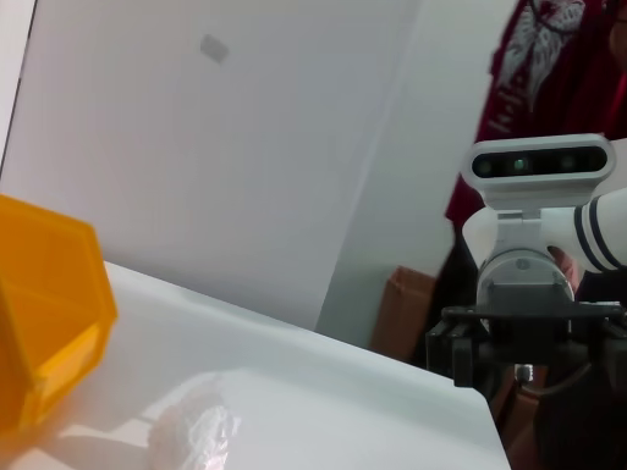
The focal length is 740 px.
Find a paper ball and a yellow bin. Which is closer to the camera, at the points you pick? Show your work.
Paper ball: at (192, 442), depth ≈ 47.6 cm
Yellow bin: at (25, 302), depth ≈ 53.7 cm
Depths: 47.6 < 53.7
Answer: paper ball
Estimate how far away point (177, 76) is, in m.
0.808
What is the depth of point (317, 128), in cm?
81.8
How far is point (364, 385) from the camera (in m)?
0.737
